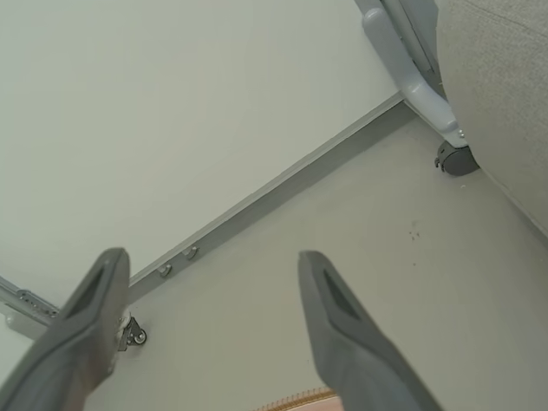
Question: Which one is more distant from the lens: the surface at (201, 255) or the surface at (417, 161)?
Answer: the surface at (201, 255)

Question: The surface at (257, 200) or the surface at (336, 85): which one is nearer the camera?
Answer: the surface at (336, 85)

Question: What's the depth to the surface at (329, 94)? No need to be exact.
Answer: 80 cm

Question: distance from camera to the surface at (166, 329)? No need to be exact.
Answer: 91 cm

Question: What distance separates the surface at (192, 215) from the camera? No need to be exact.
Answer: 91 cm

